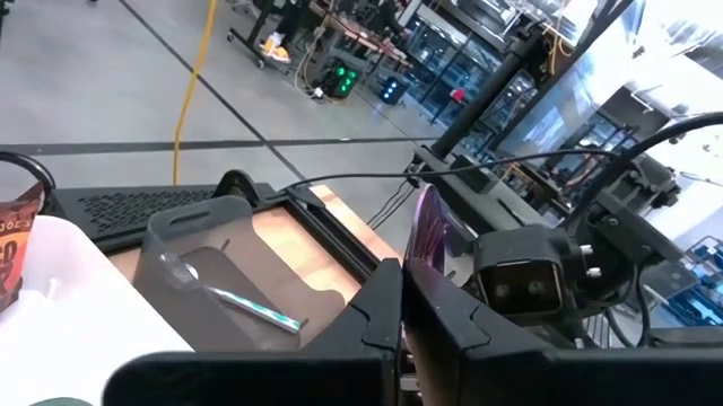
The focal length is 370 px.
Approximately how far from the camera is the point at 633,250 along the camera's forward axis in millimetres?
244

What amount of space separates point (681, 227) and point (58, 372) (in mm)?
4952

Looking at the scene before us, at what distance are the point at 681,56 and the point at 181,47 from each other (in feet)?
15.795

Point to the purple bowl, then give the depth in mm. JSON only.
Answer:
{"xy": [428, 230], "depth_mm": 122}

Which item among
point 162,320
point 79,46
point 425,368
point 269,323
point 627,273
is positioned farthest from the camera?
point 79,46

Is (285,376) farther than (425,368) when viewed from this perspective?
No

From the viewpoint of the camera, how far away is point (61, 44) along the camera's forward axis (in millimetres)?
2171

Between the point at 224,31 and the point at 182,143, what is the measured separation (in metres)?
2.819

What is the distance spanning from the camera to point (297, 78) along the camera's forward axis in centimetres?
438.0

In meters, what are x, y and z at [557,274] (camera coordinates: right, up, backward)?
(0.109, -0.038, -0.206)

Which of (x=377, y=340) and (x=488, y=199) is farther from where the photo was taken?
(x=488, y=199)

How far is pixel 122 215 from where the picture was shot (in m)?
0.762

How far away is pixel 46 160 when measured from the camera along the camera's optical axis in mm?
1477

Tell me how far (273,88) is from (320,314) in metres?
3.752

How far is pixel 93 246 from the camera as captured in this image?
283 millimetres

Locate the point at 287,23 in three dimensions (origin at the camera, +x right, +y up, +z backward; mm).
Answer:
(-903, 2163, -4276)

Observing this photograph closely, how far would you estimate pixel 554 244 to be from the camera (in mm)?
217

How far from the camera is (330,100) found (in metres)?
4.709
